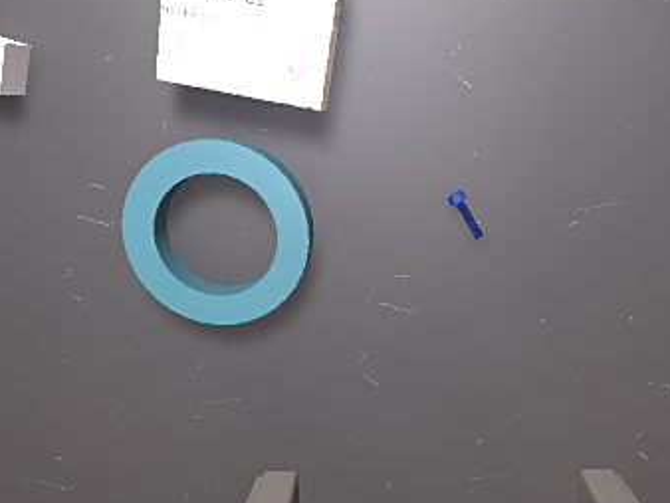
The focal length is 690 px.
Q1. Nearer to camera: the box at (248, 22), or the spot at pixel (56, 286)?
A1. The box at (248, 22).

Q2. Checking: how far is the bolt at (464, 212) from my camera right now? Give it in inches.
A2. Approx. 17.1 inches.

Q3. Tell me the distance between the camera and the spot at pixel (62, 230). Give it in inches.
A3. Approx. 18.5 inches.

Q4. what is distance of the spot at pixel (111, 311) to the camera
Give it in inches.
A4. Approx. 18.8 inches.

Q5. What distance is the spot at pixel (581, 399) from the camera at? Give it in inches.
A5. Approx. 18.1 inches.

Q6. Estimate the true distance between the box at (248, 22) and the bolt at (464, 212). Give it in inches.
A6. Approx. 6.5 inches.

